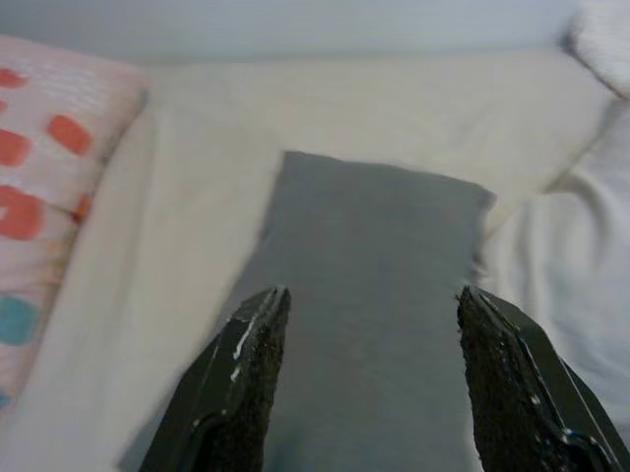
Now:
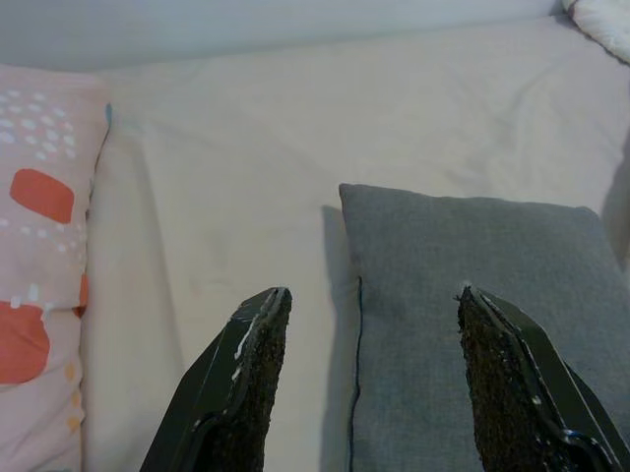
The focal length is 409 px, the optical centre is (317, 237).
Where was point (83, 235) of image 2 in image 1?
[94, 169]
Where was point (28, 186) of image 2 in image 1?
[58, 125]
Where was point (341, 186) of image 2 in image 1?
[285, 153]
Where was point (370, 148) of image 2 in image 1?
[336, 137]
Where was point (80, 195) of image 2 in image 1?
[98, 141]
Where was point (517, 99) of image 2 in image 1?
[488, 111]
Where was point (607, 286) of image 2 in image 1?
[445, 230]
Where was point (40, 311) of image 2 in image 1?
[43, 202]
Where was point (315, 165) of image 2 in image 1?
[285, 145]
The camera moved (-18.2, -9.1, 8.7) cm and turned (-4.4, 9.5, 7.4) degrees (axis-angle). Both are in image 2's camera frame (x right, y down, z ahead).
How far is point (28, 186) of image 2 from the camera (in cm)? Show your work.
In image 1: (58, 125)
Lens distortion: small
Without the rotation = (58, 125) rotated by (4.4, -9.5, -7.4) degrees = (-75, 117)
Disparity in x = -75 - 28 = -103 px
Pixels from centre = -75 - 317 = -392 px
Depth = (focal length * move right - pixels from centre * move ahead) / disparity = (409 * (-18.2) - (-392) * 8.7) / (-103) = (-7443.8 - (-3410.4)) / (-103) = -4033.4 / (-103) = 39.2 cm
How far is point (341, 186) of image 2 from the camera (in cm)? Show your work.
In image 1: (285, 153)
Lens distortion: small
Without the rotation = (285, 153) rotated by (4.4, -9.5, -7.4) degrees = (201, 126)
Disparity in x = 201 - 341 = -140 px
Pixels from centre = 201 - 317 = -116 px
Depth = (focal length * move right - pixels from centre * move ahead) / disparity = (409 * (-18.2) - (-116) * 8.7) / (-140) = (-7443.8 - (-1009.2)) / (-140) = -6434.6 / (-140) = 46.0 cm
